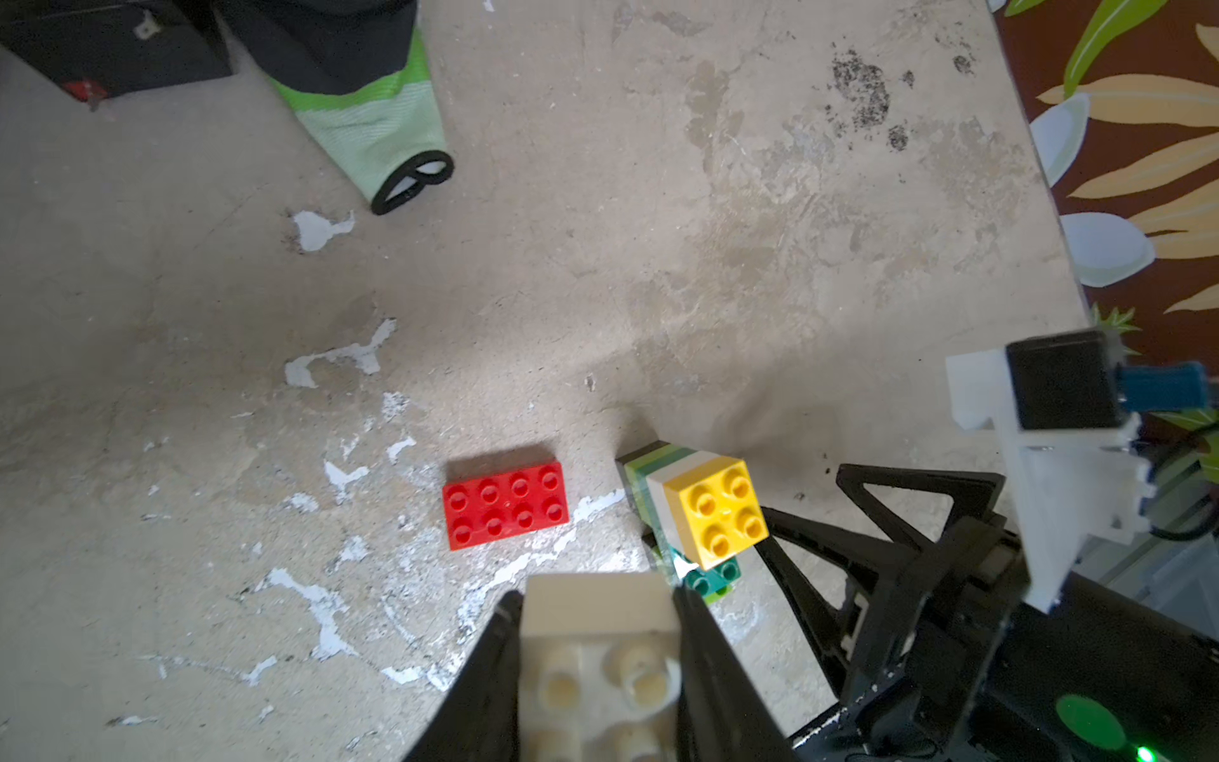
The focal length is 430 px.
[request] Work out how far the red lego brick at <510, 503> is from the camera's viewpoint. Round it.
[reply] 0.23 metres.
